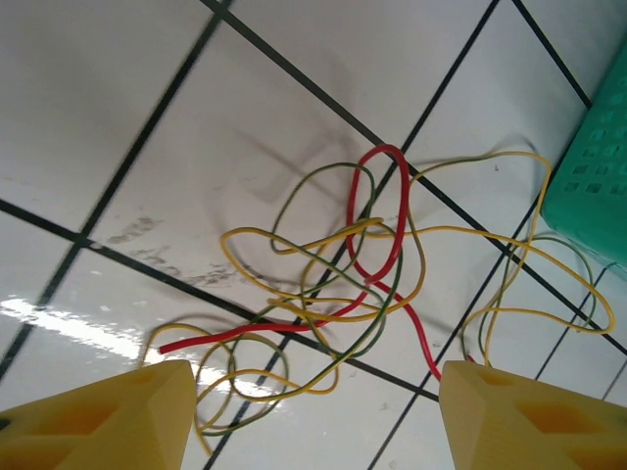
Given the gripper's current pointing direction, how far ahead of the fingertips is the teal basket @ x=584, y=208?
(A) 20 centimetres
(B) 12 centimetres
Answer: (B) 12 centimetres
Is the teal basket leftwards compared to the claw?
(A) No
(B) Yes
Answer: (A) No
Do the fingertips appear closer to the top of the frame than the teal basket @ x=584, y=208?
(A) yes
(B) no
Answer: (B) no
